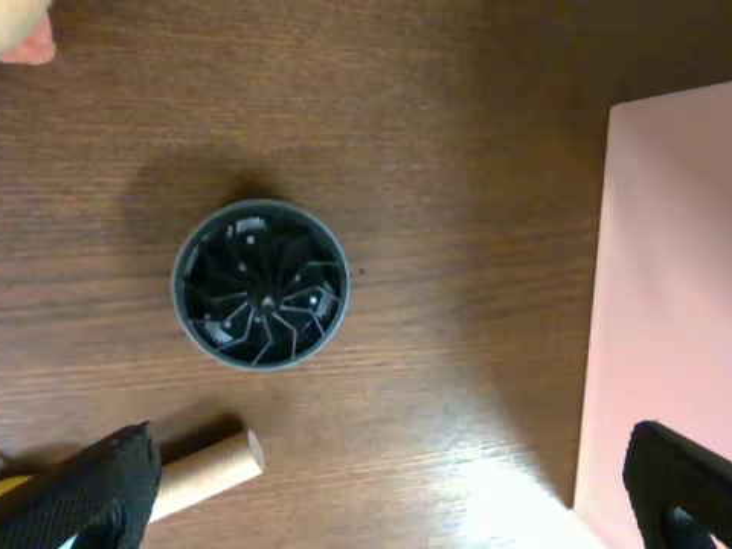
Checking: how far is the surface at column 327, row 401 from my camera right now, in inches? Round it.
7
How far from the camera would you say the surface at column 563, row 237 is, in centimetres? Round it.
20
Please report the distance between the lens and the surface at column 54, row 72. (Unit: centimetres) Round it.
15
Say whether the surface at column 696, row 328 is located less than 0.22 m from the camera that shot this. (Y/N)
Y.
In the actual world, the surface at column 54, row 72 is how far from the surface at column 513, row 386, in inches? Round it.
8
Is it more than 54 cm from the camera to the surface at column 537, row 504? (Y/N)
N.
